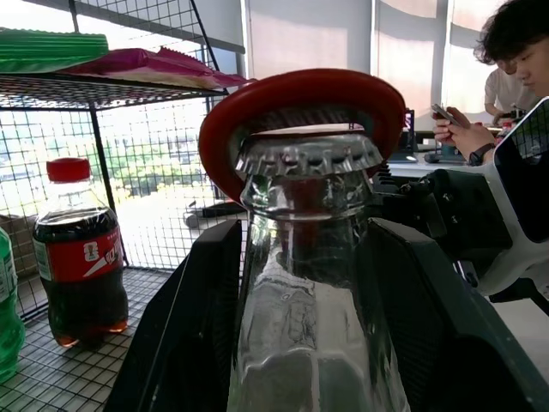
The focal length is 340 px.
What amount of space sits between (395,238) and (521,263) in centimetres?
11.1

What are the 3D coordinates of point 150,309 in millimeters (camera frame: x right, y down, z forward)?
(-25, 21, 68)

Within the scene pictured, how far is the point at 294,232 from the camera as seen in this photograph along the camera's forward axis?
8.1 cm

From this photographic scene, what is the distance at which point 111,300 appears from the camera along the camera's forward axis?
0.29 metres

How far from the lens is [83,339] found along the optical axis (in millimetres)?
289

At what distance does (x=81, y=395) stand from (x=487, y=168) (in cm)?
29.0

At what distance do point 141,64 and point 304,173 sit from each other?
149mm

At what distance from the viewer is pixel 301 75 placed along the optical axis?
64mm

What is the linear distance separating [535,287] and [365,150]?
0.15 m

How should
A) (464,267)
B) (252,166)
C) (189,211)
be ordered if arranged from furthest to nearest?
(189,211)
(464,267)
(252,166)

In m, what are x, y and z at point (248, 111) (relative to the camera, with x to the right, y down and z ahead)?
(-0.006, -0.020, 0.070)

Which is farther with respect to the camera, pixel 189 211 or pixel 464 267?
pixel 189 211

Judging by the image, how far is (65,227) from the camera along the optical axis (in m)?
0.26

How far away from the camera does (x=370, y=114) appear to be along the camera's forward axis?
75mm

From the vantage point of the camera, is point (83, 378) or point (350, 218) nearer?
point (350, 218)

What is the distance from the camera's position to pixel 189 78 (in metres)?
0.24

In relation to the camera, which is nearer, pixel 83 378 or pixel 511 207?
pixel 511 207

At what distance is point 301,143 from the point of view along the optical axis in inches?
2.95

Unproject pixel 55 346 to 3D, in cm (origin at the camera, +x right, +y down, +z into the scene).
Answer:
(-19.0, 12.2, 28.8)

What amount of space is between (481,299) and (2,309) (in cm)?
30.3

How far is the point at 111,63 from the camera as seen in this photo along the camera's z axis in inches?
6.93

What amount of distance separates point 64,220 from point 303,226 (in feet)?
0.80

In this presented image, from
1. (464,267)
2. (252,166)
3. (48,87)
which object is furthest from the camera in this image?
(48,87)
